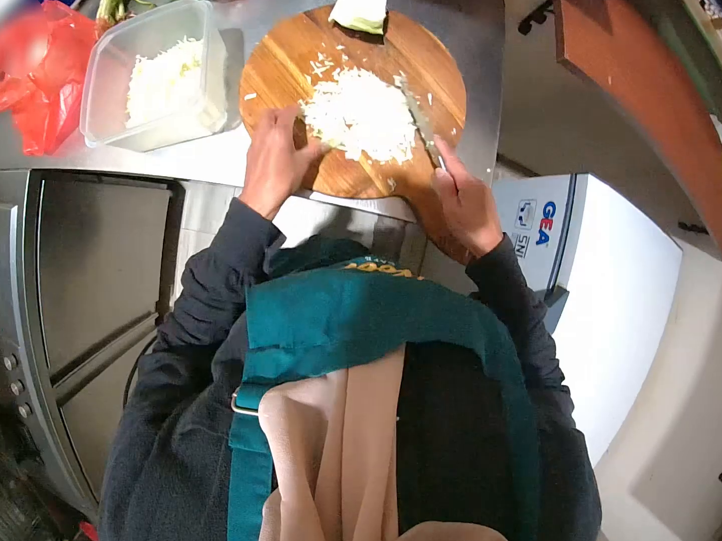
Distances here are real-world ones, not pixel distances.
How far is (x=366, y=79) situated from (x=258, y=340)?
0.356 metres

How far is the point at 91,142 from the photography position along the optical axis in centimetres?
25.5

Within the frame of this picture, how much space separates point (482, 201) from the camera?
1.025 feet

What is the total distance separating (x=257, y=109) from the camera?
13.99 inches

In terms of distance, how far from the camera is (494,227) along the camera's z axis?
0.319 metres

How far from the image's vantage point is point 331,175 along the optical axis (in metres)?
0.382

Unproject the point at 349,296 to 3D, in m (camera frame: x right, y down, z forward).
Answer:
(-0.009, 0.020, 0.237)

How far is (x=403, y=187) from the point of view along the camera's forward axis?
0.398 metres

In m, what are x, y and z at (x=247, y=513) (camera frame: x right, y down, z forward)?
(-0.056, 0.126, 0.115)

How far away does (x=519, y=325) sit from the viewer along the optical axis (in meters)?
0.320

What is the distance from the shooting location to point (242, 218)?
29.8cm

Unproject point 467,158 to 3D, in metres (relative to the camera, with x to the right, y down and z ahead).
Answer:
(0.163, -0.169, 0.425)

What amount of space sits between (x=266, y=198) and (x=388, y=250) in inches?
38.74

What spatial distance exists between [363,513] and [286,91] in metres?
0.441

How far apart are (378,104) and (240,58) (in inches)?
8.85

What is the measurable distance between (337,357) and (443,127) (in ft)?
1.150

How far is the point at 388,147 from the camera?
1.255ft
